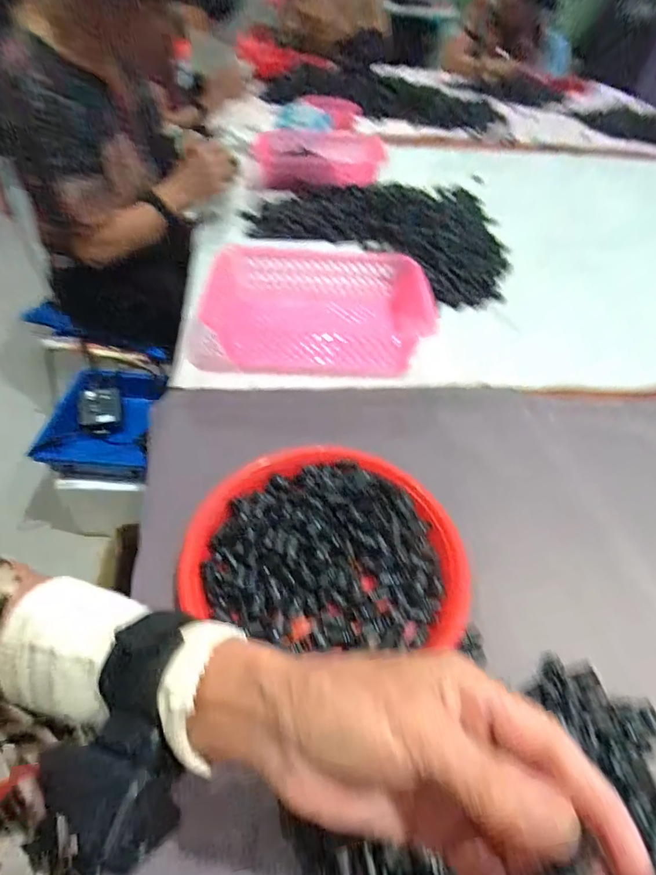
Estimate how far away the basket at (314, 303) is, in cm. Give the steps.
Edges: (198, 306), (437, 318)
Real size ≈ 36.5 cm
Size in the image = √((437 − 198)² + (318 − 306)²) = 239 px
Focal length ≈ 460 px
Distance = focal length × real size ÷ size in the image = 460 × 36.5 ÷ 239 = 70.3 cm
